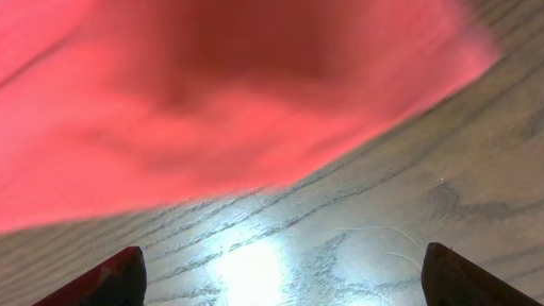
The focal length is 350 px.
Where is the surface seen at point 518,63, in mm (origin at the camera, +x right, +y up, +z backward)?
(116, 42, -156)

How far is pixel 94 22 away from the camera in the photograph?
0.15m

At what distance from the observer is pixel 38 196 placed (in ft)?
0.57

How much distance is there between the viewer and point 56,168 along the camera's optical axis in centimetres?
17.0

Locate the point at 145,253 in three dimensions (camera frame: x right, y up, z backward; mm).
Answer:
(-64, -51, -178)

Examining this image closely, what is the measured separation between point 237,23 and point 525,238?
18.0cm

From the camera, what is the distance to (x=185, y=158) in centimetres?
16.8

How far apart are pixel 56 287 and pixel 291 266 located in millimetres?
123

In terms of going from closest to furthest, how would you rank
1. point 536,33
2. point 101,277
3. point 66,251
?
1. point 101,277
2. point 536,33
3. point 66,251

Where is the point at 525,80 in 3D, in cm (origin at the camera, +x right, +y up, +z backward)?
(12.0, 3.4, -15.8)

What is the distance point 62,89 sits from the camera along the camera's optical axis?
0.16m

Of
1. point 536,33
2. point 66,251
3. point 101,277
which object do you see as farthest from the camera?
point 66,251

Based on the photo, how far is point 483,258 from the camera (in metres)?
0.18

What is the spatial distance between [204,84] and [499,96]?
0.457ft

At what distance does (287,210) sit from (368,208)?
0.04m

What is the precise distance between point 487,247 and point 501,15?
0.11 metres

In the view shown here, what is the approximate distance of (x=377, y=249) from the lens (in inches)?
6.95

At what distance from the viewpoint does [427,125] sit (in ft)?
0.54

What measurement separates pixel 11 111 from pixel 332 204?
0.16 meters

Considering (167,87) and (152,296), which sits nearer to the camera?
(167,87)

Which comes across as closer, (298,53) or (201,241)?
(298,53)

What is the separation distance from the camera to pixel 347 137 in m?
0.17
